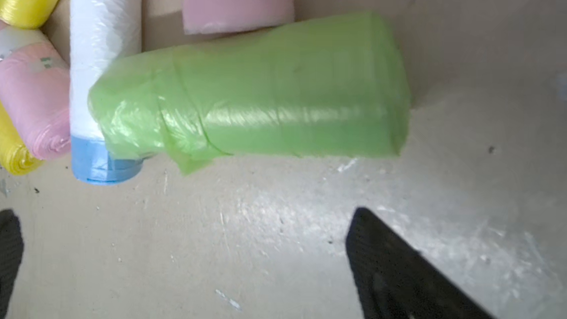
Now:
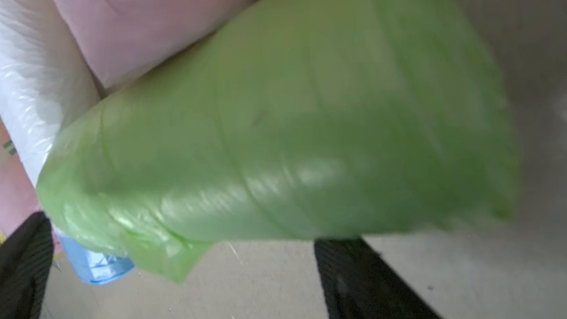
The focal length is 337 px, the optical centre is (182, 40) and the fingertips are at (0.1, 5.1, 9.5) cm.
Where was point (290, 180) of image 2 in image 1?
[305, 115]
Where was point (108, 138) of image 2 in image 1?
[181, 66]
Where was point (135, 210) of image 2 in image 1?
[186, 111]
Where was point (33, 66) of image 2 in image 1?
[117, 7]
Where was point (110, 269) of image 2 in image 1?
[106, 174]
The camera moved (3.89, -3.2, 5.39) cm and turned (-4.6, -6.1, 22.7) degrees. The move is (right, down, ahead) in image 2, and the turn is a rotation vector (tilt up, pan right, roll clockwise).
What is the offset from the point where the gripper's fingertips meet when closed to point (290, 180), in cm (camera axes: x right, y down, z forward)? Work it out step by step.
Match in image 1: (305, 115)
Lens distortion: small
With the camera's turn undone = (305, 115) rotated by (4.6, 6.1, -22.7) degrees = (361, 28)
Parallax in y = 28 - 180 = -152 px
Pixels from centre = 28 - 40 = -12 px
Depth = (focal length * move down - pixels from centre * move ahead) / parallax = (337 * (-3.2) - (-12) * 5.39) / (-152) = (-1078.4 - (-64.68)) / (-152) = -1013.72 / (-152) = 6.7 cm
Right of the camera ≈ 2.1 cm
Down from the camera ≈ 2.6 cm
From the fingertips = (right, down, depth) - fingertips = (2.1, 2.6, 6.7) - (0.1, 5.1, 9.5) = (2.0, -2.5, -2.8) cm
Between the fingers? no
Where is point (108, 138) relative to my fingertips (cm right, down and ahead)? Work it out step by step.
Match in image 1: (181, 66)
Lens distortion: small
With the camera's turn undone = (181, 66) rotated by (4.6, 6.1, -22.7) degrees = (221, 31)
Parallax in x = 221 - 108 = 113 px
Pixels from centre = 221 - 182 = 39 px
Depth = (focal length * move right - pixels from centre * move ahead) / parallax = (337 * 3.89 - 39 * 5.39) / 113 = (1310.93 - 210.21) / 113 = 1100.72 / 113 = 9.7 cm
Right of the camera ≈ -2.1 cm
Down from the camera ≈ 2.6 cm
From the fingertips = (right, down, depth) - fingertips = (-2.1, 2.6, 9.7) - (0.1, 5.1, 9.5) = (-2.2, -2.5, 0.2) cm
Between the fingers? no
